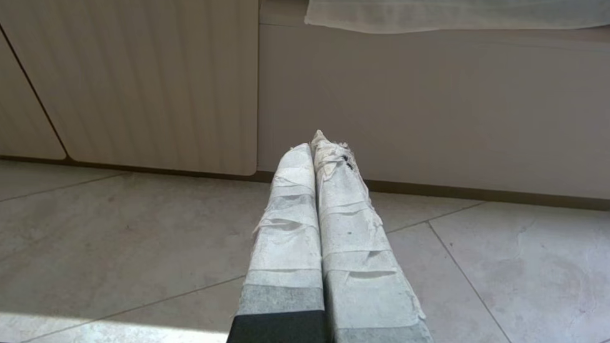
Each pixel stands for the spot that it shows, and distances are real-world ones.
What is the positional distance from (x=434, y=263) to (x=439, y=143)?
0.25 m

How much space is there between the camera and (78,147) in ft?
2.78

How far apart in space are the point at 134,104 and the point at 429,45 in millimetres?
536

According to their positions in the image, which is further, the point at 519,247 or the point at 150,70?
the point at 519,247

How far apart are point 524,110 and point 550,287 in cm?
37.4

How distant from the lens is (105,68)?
0.68 meters

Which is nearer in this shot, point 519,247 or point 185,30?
point 185,30

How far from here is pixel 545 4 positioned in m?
0.64

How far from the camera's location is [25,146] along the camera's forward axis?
845 mm

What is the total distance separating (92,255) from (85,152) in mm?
232

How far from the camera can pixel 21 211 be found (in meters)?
0.83

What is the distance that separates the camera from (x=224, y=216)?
87.7cm

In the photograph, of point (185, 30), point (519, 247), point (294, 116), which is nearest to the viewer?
point (185, 30)

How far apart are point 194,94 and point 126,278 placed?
15.02 inches

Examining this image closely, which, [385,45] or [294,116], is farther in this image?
[294,116]

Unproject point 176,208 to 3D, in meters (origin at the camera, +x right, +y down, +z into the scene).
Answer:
(-0.287, 0.082, 0.878)

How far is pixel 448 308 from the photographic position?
31.29 inches

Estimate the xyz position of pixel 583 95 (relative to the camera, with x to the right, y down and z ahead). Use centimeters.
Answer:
(49.2, -13.4, 73.7)

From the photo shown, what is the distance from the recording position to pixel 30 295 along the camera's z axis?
0.72m

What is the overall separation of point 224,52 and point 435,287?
0.61 m

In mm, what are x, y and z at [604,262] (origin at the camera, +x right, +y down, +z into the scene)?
(646, 197, 899)

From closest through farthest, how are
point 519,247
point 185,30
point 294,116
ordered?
point 185,30 < point 294,116 < point 519,247

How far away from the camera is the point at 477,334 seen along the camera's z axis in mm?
766
